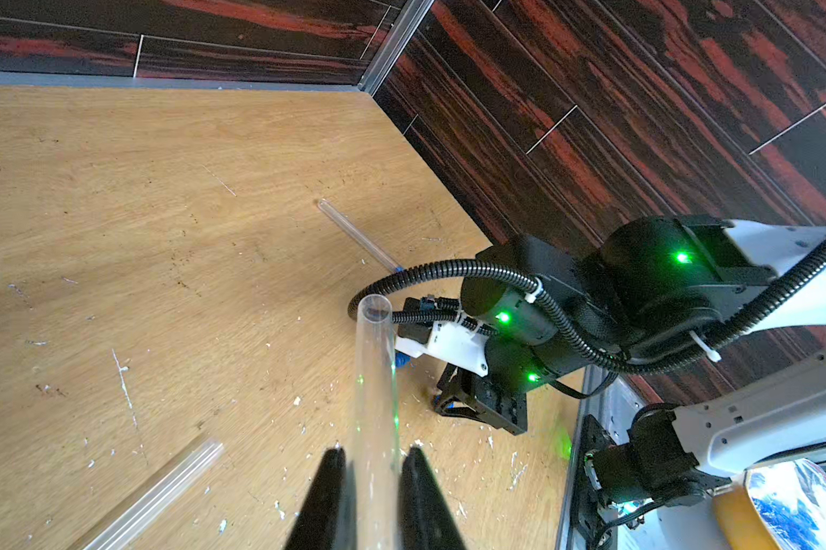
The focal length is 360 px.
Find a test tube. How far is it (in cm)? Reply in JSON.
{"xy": [374, 467], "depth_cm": 8.3}
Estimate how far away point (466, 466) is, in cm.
40.9
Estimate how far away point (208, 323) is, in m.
0.328
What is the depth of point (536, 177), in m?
0.713
